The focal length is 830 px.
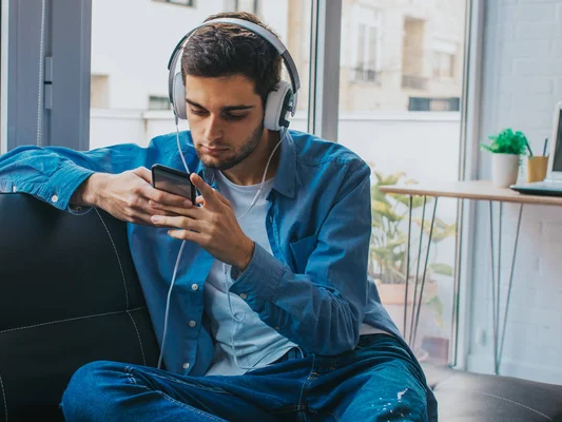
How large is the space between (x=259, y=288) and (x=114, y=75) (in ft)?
2.70

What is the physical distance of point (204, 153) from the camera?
62.4 inches

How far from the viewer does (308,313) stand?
142 cm

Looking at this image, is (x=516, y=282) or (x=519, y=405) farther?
(x=516, y=282)

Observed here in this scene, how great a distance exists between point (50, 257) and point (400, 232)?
1.92 meters

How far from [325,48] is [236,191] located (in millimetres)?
1036

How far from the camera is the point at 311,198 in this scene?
165 centimetres

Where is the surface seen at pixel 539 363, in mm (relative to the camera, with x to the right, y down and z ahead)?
(1045, 616, 3362)

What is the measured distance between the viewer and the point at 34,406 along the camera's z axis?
1418 mm

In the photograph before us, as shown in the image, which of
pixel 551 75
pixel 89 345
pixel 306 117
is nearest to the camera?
pixel 89 345

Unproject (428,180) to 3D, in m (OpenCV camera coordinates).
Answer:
(0.59, -0.12, 3.29)

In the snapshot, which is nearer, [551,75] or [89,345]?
[89,345]

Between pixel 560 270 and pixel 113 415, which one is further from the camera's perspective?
pixel 560 270

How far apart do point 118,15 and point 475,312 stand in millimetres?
2184

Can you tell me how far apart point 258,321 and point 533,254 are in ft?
6.57

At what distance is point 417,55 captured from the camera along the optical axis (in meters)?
3.24

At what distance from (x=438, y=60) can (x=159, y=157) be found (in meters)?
1.90

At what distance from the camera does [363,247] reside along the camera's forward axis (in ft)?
5.24

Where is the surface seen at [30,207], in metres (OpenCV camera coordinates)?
(-0.47, -0.01, 1.54)

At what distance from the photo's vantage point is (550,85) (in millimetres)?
3268

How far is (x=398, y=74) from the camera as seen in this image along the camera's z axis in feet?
10.2

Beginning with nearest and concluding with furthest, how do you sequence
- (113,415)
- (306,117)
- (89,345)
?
(113,415)
(89,345)
(306,117)

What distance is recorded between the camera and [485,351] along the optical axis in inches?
139
